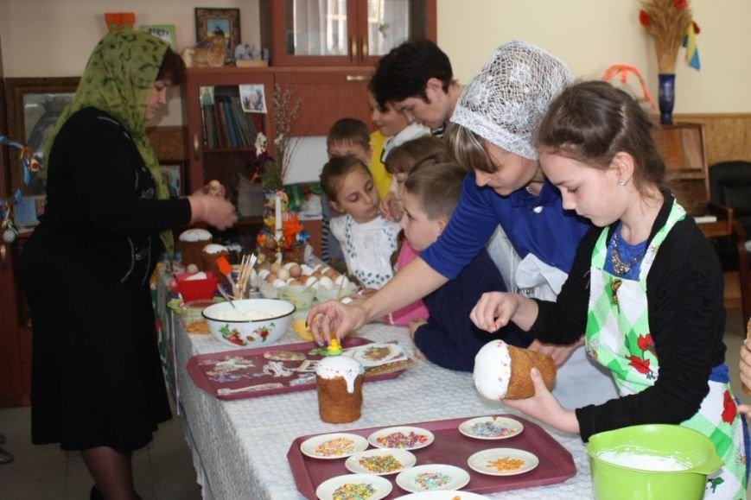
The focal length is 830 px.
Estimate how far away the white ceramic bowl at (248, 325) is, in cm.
215.6
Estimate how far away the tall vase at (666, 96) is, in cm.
534.2
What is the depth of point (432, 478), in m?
1.305
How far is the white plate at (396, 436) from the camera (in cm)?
148.2
